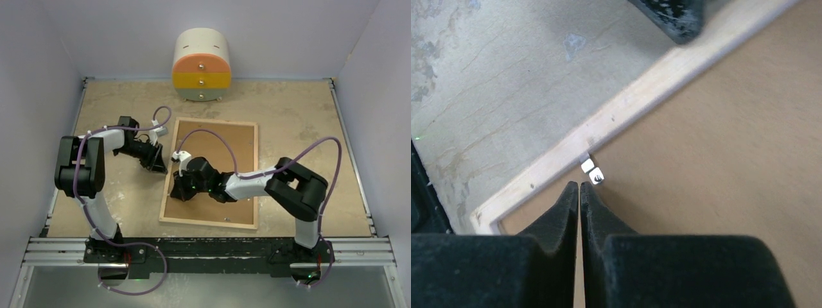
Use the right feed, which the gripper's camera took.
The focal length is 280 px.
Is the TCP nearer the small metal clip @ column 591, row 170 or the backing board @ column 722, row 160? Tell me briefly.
That's the small metal clip.
